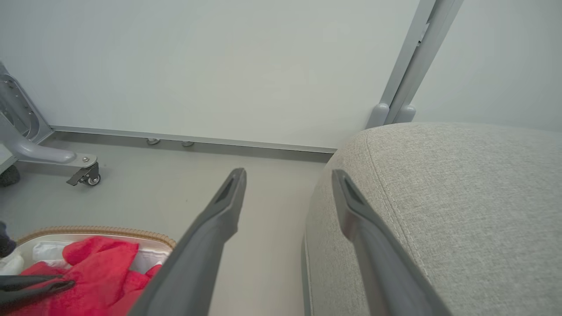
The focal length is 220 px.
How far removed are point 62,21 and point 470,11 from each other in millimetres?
825

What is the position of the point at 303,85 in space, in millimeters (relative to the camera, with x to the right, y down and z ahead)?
(54, -170, 508)

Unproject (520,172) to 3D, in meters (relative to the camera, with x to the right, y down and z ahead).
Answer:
(0.227, 0.014, 0.192)

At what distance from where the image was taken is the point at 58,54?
1.537 feet

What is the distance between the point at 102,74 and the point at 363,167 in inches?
24.48

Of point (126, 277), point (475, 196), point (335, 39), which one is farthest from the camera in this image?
point (335, 39)

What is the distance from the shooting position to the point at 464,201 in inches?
6.92

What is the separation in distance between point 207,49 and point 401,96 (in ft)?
1.513

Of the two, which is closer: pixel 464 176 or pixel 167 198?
pixel 464 176

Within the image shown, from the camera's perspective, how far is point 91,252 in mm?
318

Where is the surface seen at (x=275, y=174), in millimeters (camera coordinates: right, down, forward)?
(-15, 52, 641)

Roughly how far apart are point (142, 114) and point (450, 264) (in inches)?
26.95

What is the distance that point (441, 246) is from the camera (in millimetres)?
157

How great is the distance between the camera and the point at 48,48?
0.459m

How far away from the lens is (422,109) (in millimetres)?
536

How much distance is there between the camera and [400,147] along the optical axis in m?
0.241

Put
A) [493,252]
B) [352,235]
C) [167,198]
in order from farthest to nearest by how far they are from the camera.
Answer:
[167,198] → [493,252] → [352,235]

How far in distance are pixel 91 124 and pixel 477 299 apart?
84.3cm

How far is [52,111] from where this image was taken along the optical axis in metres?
0.575

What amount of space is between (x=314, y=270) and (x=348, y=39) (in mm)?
434

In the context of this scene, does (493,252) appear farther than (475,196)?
No

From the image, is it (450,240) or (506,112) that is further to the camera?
(506,112)

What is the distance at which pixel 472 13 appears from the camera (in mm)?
390
